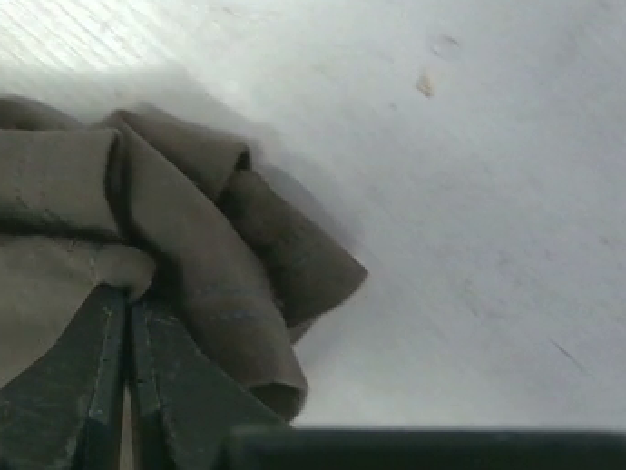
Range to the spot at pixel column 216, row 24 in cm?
14.5
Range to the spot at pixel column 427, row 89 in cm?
14.9
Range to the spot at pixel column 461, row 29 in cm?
14.4
